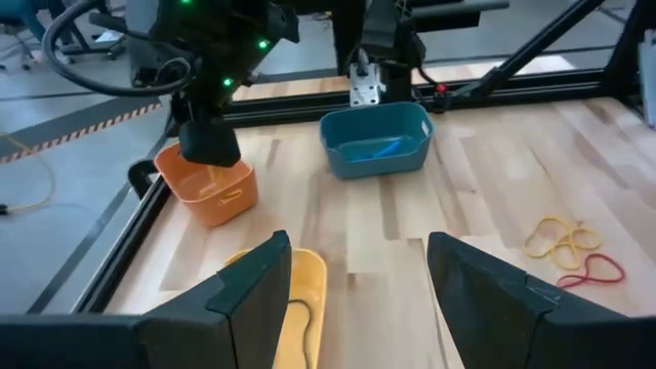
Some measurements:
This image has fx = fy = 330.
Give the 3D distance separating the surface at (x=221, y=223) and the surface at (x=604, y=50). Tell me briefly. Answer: 130.1 inches
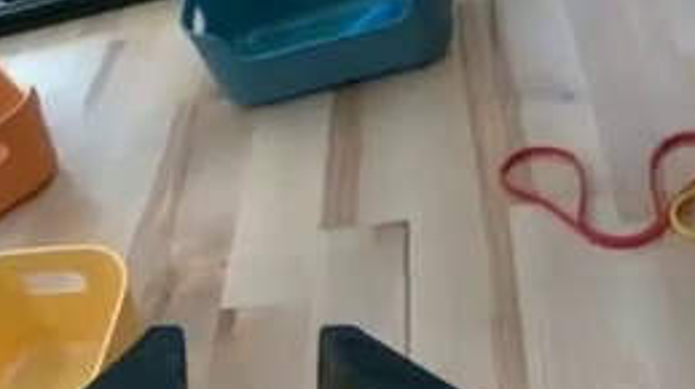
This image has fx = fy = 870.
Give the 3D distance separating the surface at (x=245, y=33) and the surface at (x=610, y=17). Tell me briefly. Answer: 8.5 inches
